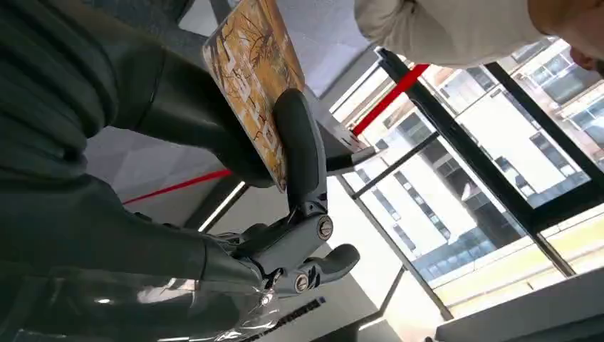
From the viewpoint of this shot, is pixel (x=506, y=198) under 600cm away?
yep
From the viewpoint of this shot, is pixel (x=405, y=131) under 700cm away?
yep
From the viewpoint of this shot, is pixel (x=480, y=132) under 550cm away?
yep
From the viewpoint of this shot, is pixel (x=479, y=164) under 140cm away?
nope
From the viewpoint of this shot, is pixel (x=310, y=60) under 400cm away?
yep
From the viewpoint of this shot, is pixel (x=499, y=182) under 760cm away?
yep
